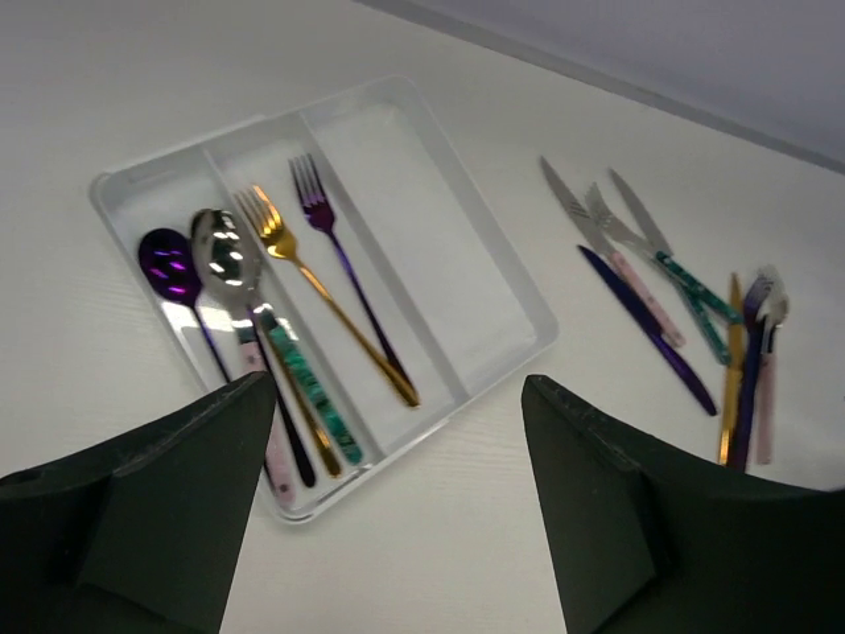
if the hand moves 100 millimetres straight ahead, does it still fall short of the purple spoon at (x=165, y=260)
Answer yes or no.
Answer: Yes
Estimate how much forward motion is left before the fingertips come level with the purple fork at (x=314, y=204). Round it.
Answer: About 26 centimetres
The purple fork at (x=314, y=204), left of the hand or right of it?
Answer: Left
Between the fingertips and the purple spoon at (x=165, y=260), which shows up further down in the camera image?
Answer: The fingertips
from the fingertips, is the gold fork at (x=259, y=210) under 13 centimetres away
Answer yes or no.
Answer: No
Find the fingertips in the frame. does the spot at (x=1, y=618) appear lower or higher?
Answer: Lower
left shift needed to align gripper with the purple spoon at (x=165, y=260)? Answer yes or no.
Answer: Yes
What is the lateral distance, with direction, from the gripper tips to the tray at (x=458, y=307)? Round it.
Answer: 4 centimetres to the right
